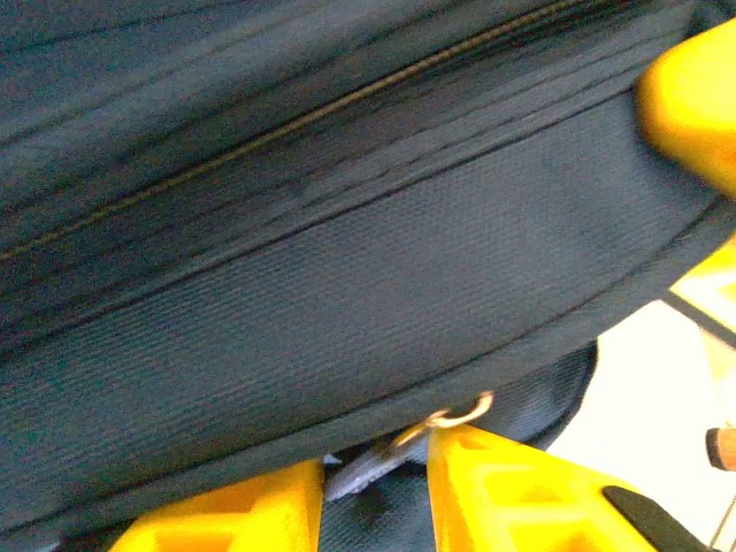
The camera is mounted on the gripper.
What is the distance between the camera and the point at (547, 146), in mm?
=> 65 mm.
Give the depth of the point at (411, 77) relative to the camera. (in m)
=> 0.060 m, roughly.
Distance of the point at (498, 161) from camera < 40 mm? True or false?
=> False
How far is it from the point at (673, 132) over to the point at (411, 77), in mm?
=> Just about 39 mm.
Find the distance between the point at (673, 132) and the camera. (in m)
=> Its depth is about 0.065 m.
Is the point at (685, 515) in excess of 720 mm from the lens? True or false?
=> False
